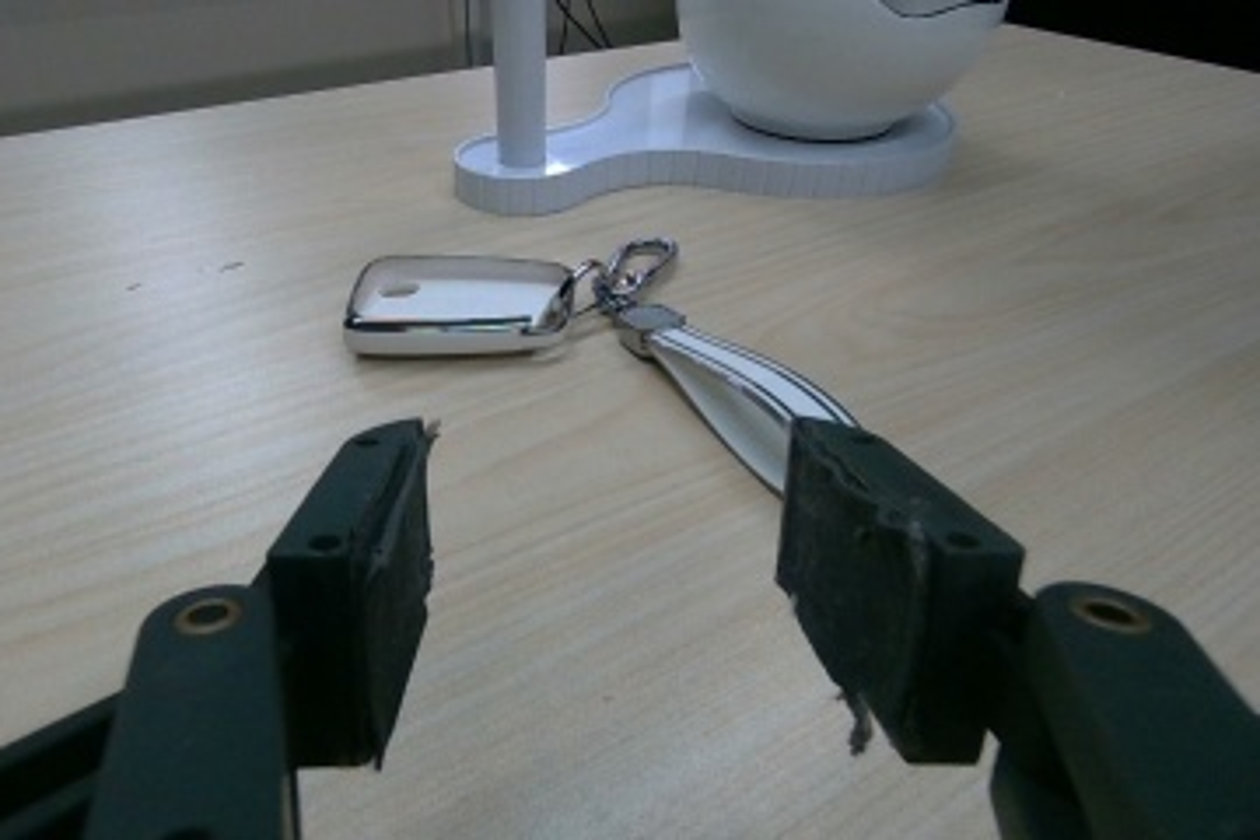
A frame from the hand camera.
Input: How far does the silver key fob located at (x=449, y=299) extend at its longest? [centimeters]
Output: About 6.6 centimeters.
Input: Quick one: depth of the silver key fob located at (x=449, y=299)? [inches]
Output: About 8.9 inches.
